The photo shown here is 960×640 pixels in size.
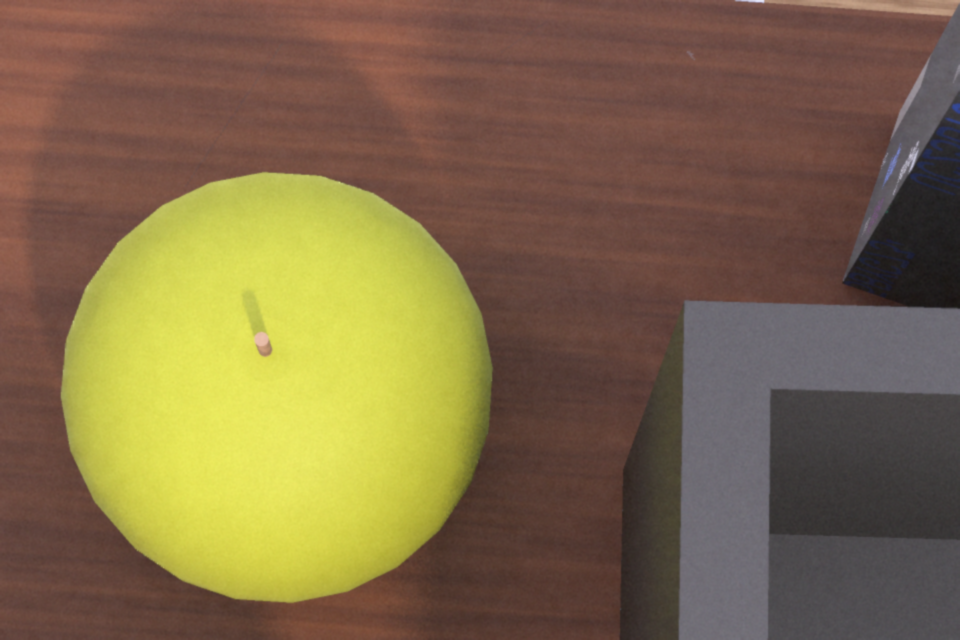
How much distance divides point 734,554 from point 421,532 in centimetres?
13.5

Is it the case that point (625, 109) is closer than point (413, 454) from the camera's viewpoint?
No

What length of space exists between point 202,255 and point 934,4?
31.86 inches

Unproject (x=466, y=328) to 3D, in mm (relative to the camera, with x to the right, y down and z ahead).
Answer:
(-2, 2, 543)

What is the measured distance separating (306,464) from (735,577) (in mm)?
124

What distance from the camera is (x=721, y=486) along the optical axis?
42.2cm

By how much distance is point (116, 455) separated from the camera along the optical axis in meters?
0.531

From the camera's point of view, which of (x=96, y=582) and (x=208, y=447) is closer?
(x=208, y=447)

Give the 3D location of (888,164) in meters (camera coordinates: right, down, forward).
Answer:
(0.081, -0.031, 0.582)

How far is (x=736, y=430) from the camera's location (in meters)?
0.423

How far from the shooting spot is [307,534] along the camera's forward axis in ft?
1.734

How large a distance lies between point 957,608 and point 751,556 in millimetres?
177

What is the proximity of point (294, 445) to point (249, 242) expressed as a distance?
38mm

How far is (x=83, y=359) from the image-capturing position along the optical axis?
53.8 cm

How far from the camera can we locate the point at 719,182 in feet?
1.986

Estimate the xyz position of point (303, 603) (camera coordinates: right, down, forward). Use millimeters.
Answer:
(-35, 57, 588)

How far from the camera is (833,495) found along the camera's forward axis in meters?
0.531

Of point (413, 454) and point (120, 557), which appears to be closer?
point (413, 454)

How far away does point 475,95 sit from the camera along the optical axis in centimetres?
60.9

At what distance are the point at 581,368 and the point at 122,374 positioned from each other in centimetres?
11.0

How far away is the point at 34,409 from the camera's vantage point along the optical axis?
0.595 meters
